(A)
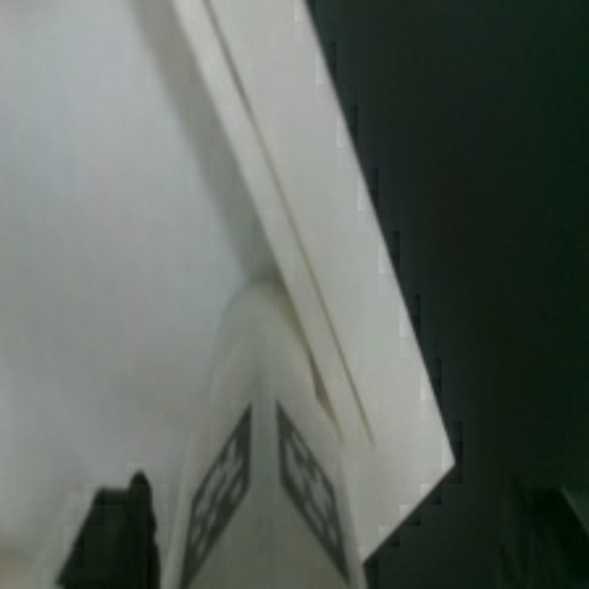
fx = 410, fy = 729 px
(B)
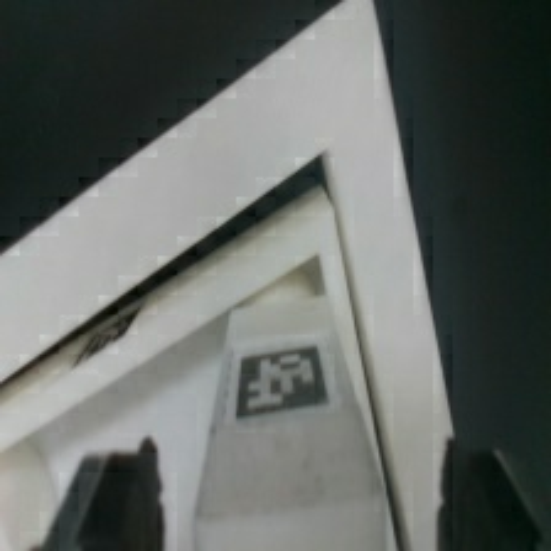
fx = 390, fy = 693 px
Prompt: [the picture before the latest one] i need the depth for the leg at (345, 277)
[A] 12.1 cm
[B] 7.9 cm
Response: A

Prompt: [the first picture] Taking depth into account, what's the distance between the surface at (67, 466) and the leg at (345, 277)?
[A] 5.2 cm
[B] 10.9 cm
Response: B

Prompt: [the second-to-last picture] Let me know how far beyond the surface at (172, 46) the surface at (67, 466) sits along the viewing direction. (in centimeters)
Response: 2.3 cm

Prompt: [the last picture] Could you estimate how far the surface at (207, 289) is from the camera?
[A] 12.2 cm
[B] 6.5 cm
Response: A

